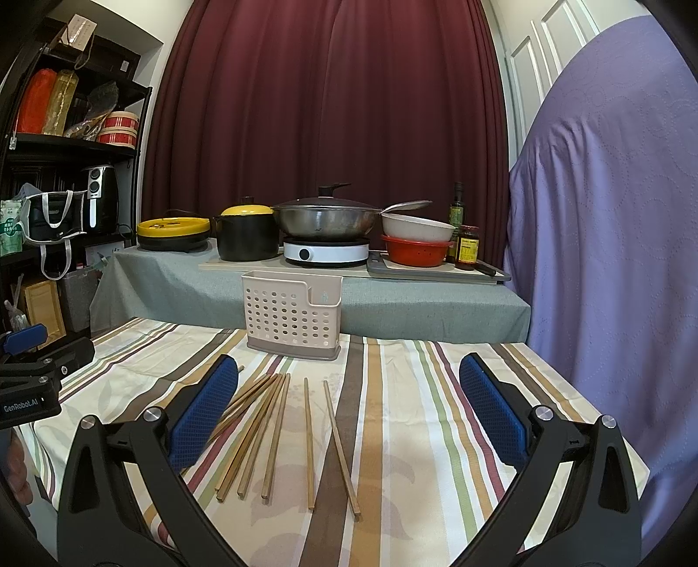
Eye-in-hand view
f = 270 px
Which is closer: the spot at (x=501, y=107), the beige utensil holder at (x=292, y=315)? The beige utensil holder at (x=292, y=315) is closer to the camera.
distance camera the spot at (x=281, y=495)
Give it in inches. 7.8 in from the camera.
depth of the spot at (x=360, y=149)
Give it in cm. 103.8 cm.
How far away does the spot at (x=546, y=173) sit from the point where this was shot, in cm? Approximately 63.7 cm.
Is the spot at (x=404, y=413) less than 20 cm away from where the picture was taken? Nope.
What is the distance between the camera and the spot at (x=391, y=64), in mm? Around 921 mm.
